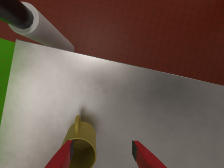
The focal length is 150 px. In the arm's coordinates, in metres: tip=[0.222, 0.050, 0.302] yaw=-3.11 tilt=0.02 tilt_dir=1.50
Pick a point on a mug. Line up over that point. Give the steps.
Mug: at (81, 146)
Going straight down, the gripper lands at: (98, 96)
Error right in the picture: about -0.049 m
Error up in the picture: about -0.156 m
Picture right, in the arm's axes = (cos(yaw), sin(yaw)) = (cos(-3.11), sin(-3.11)) = (-1.000, -0.032)
Picture up, in the arm's axes = (-sin(yaw), cos(yaw)) = (0.032, -1.000)
Move = error right * picture right + error up * picture up = -0.049 * (-1.000, -0.032) + (-0.156) * (0.032, -1.000) = (0.044, 0.158) m
New position = tip + move = (0.222, 0.050) + (0.044, 0.158) = (0.266, 0.208) m
Length of the move = sqrt(0.044^2 + 0.158^2) = 0.164 m
Lined up before the move (within 0.02 m)? 0.164 >= 0.02, so no
